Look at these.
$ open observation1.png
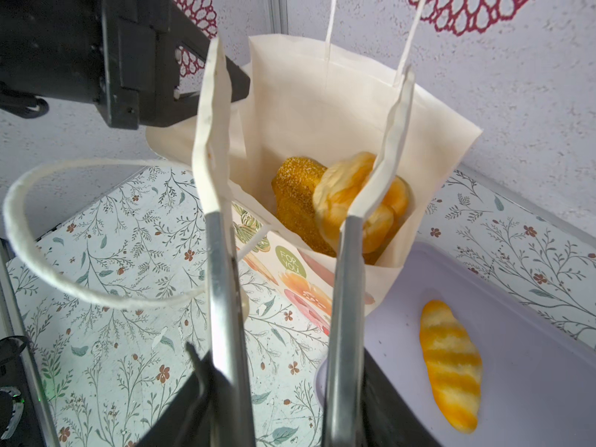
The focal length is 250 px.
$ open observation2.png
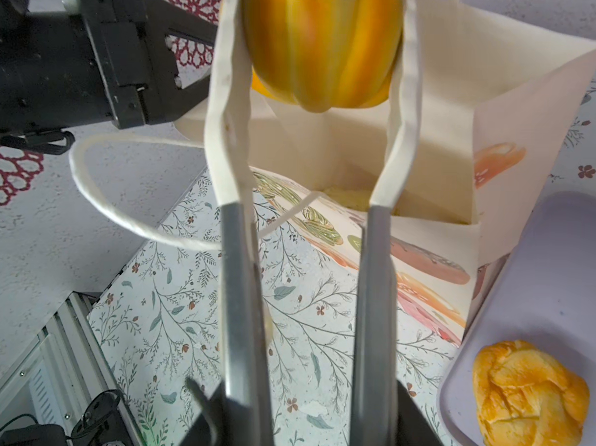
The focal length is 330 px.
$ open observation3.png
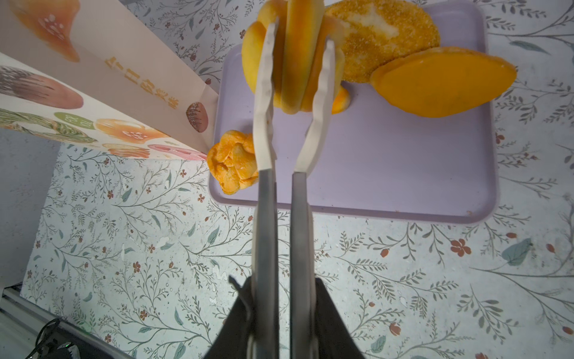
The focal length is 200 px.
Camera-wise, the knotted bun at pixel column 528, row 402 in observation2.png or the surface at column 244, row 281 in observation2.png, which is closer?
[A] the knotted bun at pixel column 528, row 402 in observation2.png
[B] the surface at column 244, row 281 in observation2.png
B
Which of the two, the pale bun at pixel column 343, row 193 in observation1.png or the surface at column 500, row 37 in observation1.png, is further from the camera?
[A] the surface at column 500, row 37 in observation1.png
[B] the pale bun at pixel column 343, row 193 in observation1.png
A
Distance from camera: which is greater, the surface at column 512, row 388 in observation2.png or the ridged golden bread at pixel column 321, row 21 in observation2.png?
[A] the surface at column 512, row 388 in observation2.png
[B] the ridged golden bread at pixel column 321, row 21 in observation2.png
A
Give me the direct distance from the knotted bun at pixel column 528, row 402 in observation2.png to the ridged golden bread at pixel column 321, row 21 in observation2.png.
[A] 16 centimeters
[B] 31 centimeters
B
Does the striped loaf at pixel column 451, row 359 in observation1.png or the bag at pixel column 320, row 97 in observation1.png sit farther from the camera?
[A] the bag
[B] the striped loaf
B
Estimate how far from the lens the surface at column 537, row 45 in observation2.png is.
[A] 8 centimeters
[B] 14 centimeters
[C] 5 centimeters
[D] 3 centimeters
B
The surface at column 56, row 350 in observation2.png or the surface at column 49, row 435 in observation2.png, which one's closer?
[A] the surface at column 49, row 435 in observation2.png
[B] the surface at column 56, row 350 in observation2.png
A
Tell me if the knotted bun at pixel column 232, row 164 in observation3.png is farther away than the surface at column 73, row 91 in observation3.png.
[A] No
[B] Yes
B
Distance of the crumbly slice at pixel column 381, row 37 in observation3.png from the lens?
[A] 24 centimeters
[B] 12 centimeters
A
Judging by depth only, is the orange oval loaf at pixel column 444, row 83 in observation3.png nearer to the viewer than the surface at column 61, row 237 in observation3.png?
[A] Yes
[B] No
A
